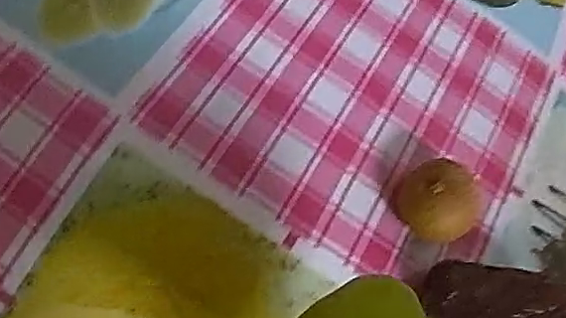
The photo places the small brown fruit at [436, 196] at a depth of 182mm.
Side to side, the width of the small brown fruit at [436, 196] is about 25mm.
